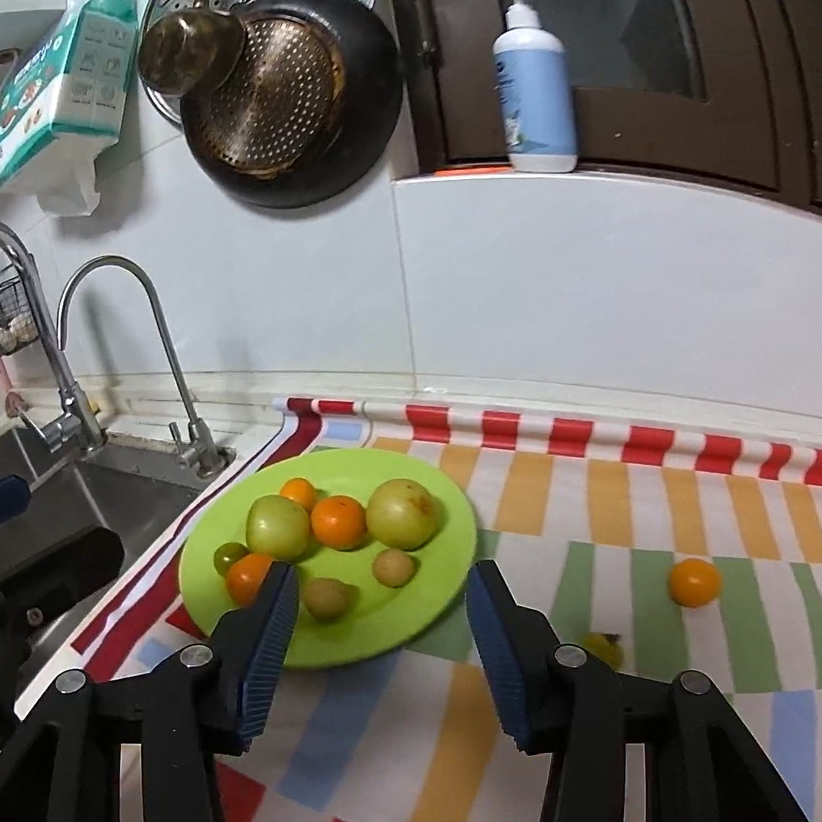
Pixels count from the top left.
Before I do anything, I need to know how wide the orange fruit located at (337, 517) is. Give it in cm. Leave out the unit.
3.9
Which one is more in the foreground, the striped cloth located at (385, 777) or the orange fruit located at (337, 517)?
striped cloth
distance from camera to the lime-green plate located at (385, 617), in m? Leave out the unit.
0.256
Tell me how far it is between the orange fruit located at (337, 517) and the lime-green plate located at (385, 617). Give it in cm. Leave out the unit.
8.2
